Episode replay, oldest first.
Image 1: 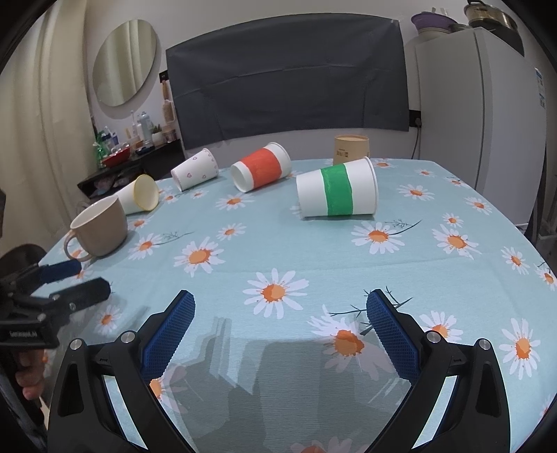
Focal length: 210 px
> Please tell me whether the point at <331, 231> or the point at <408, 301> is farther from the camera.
point at <331, 231>
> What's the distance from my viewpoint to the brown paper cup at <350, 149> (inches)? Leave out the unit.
10.5
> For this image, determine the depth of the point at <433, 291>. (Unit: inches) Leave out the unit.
5.8
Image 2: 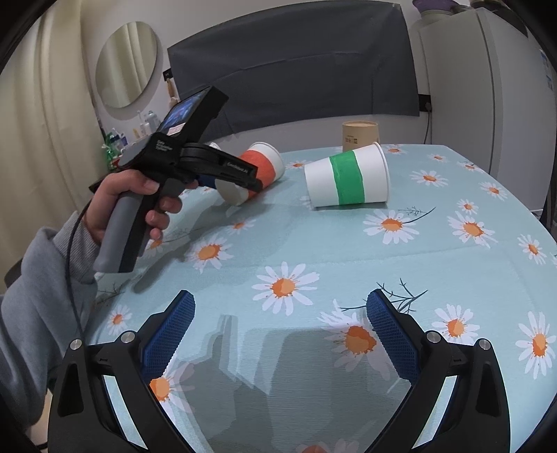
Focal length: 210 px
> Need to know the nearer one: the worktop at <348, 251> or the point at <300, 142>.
worktop at <348, 251>
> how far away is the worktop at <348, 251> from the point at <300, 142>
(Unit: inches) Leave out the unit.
34.7
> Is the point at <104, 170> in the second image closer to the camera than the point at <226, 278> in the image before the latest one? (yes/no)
No.
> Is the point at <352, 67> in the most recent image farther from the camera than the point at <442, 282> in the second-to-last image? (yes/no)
Yes.
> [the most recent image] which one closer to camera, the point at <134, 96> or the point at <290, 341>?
point at <290, 341>
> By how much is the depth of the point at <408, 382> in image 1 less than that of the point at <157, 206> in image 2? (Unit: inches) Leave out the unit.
3.8
